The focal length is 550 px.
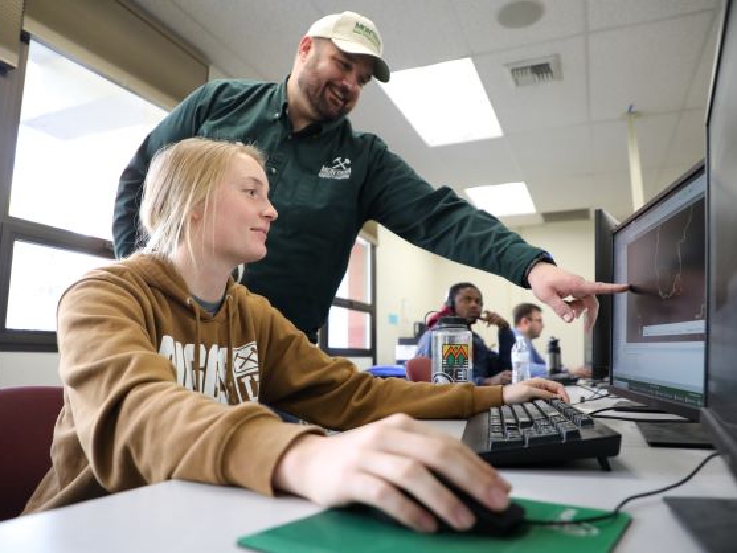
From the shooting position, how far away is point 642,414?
43.2 inches

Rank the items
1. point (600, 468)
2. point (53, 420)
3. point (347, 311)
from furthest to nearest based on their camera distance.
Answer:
1. point (347, 311)
2. point (53, 420)
3. point (600, 468)

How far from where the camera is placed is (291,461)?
0.43 meters

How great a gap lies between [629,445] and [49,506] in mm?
738

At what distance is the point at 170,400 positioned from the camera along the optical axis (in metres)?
0.48

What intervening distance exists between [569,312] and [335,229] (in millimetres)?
623

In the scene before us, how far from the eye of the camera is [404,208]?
1.41 meters

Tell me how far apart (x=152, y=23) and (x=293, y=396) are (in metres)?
2.27

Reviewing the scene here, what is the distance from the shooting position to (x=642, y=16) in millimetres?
2527

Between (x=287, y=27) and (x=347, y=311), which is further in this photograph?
(x=347, y=311)

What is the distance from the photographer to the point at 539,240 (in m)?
6.43

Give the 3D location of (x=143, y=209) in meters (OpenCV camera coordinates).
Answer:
(-0.43, -0.13, 1.06)

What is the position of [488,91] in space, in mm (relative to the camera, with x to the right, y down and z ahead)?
(709, -1086, 3202)

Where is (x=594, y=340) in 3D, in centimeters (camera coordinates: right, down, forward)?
(58, 16, 139)

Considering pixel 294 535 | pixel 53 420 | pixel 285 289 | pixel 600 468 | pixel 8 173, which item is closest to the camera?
pixel 294 535

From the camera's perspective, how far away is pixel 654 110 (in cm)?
344

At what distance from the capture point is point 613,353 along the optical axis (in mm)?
1149

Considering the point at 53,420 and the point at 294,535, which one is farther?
the point at 53,420

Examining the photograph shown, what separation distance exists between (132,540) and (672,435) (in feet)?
2.32

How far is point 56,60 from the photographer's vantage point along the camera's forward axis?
7.57 feet

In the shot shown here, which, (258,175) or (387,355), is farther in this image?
(387,355)

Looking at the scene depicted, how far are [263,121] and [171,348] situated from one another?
0.77m

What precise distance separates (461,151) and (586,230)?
114 inches
